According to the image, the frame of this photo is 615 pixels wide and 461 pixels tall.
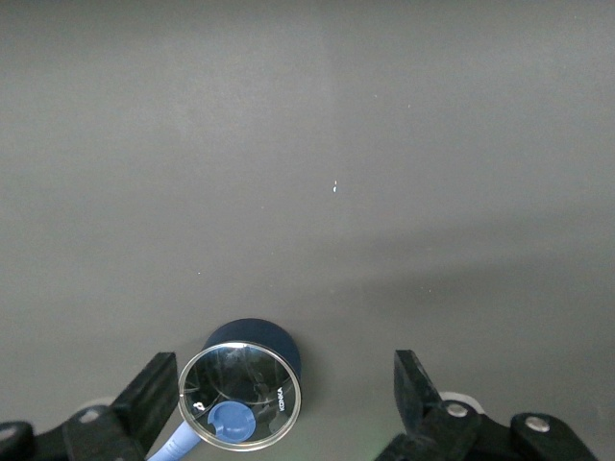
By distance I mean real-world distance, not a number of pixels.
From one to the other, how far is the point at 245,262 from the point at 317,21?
347 millimetres

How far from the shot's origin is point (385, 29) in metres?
0.486

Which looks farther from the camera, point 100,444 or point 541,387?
point 541,387

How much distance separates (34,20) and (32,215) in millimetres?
268

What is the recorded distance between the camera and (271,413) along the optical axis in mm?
505

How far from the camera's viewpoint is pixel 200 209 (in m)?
0.544

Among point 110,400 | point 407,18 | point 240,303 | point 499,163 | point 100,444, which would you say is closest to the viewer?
point 100,444

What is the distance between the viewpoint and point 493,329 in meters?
0.575

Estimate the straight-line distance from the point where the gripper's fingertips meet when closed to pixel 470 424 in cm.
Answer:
8.5

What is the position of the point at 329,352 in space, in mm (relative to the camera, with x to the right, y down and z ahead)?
(29, 188, 589)

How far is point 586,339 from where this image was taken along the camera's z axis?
574mm

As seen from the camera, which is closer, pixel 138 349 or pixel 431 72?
pixel 431 72

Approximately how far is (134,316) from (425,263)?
0.458 metres

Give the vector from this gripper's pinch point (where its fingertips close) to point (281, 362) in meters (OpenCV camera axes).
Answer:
(-0.029, 0.109, 0.333)

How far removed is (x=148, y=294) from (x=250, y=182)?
9.38 inches

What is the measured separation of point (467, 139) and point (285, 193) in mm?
264

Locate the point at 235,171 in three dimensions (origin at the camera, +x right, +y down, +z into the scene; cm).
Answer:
(-10.7, -9.0, 53.1)

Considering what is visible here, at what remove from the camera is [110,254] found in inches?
22.12

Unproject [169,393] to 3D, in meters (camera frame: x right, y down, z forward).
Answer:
(-0.055, 0.062, 0.143)

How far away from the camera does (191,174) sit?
0.533 m

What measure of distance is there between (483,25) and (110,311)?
678mm

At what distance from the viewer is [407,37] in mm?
487

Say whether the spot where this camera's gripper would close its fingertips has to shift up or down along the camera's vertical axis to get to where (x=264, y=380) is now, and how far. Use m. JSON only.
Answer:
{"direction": "down", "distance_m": 0.136}

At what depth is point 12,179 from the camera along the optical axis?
541 mm

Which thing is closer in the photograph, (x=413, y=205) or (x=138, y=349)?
(x=413, y=205)

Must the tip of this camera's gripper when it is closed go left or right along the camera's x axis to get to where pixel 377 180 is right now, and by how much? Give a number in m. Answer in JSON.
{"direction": "right", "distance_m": 0.105}

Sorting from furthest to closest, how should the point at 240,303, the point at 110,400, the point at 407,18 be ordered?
the point at 110,400, the point at 240,303, the point at 407,18
